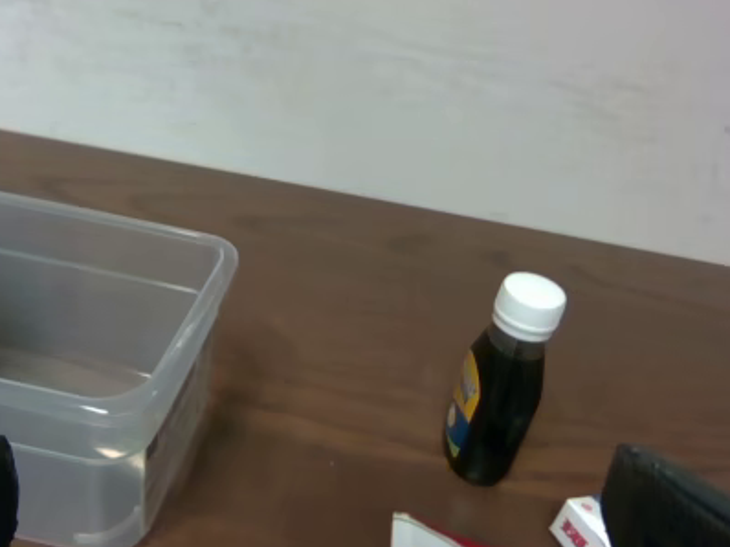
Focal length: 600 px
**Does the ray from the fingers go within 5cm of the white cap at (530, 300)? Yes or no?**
No

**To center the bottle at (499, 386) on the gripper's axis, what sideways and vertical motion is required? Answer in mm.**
Right by 92mm / down by 99mm

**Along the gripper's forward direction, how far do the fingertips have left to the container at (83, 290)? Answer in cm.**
Around 22.0cm

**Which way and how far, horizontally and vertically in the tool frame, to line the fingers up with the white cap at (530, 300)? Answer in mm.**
Right by 100mm / down by 53mm

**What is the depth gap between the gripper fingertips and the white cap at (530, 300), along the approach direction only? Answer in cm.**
Around 17.0cm

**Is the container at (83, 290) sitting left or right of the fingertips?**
Left

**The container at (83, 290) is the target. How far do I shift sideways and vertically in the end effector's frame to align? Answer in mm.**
Left by 125mm / down by 75mm

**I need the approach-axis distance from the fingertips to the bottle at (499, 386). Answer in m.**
Around 0.168m

